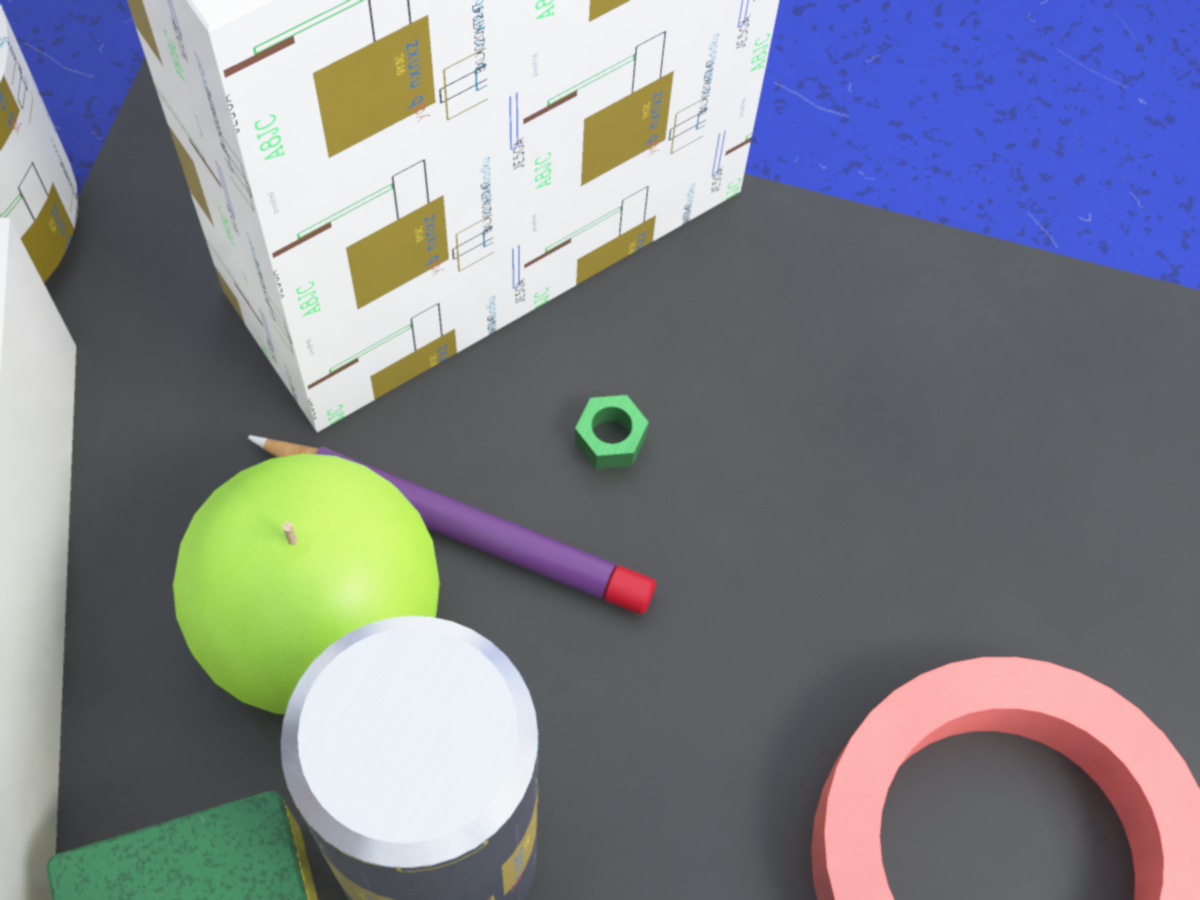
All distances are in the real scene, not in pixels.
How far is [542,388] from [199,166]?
0.435ft

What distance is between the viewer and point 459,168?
17.71 inches

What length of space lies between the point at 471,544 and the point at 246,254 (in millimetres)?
108

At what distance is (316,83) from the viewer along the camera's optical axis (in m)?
0.384

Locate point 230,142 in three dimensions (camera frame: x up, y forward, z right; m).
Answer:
(0.070, 0.394, -0.084)

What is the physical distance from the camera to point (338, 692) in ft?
1.168

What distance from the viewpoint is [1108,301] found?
21.88 inches

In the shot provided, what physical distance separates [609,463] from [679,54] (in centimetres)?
12.5

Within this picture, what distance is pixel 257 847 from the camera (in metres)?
0.434

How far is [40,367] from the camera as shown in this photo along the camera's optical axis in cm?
49.0

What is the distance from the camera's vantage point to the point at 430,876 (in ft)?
1.172

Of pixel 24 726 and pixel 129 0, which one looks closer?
pixel 129 0

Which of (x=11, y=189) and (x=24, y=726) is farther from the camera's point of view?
(x=11, y=189)

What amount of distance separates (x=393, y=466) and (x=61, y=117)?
17.0 centimetres

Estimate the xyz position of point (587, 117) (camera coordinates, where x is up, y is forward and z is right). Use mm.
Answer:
(90, 468, -3)

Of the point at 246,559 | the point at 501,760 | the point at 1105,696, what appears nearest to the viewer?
the point at 501,760

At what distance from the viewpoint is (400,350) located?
514 millimetres
